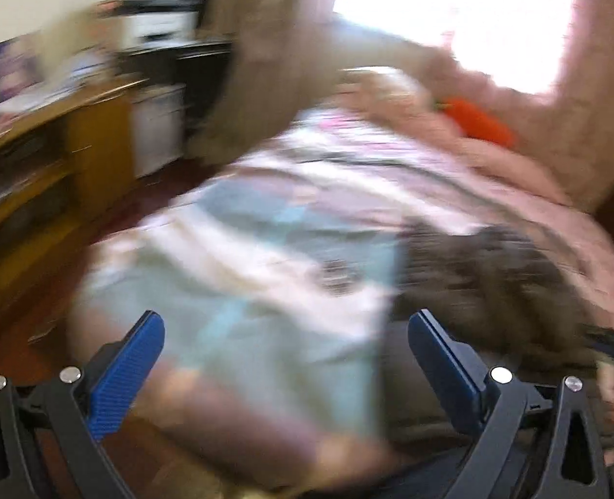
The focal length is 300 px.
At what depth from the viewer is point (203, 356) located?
349 millimetres

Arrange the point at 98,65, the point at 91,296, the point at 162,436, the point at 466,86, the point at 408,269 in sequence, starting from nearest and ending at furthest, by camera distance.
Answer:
the point at 162,436
the point at 91,296
the point at 408,269
the point at 98,65
the point at 466,86

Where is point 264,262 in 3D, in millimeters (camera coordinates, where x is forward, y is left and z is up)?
(501, 71, -22)

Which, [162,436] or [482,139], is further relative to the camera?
[482,139]

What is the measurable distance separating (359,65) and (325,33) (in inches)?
10.90

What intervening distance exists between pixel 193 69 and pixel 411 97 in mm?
1157

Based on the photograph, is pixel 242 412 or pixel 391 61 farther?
pixel 391 61

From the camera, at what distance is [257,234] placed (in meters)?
0.548

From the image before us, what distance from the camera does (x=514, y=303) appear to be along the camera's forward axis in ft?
1.369

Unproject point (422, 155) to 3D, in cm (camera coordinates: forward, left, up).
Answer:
(109.0, -46.6, 36.5)

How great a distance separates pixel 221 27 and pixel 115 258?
5.858 ft

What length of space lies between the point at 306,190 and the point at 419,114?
0.915m

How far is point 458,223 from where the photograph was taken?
2.471ft

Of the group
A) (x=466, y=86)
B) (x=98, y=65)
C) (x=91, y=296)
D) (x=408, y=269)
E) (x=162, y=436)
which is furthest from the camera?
(x=466, y=86)

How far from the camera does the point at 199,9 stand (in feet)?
4.388

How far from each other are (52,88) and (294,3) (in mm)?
1265

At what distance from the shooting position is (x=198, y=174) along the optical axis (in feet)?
5.005

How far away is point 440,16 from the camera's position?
111.9 centimetres

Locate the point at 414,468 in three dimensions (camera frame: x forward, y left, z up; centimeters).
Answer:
(28.7, -14.1, -27.9)

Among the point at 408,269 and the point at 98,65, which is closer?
the point at 408,269

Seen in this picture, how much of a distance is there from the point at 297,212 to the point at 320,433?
1.421ft

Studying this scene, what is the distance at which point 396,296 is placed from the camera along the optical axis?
467mm

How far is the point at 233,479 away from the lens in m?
0.265
